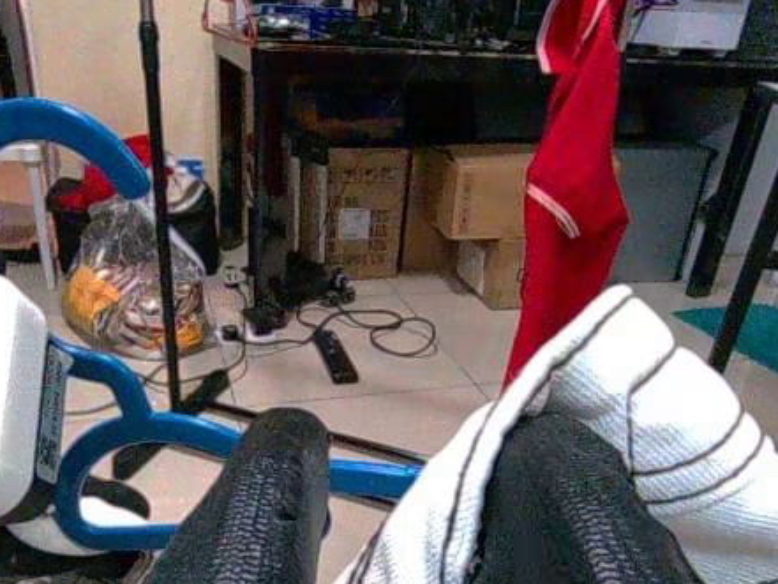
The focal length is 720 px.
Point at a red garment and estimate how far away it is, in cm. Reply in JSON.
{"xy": [577, 216], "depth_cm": 107.3}
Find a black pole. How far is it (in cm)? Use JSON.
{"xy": [150, 34], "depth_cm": 116.9}
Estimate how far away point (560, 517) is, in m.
0.075
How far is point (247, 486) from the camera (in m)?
0.072
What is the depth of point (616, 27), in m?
1.116
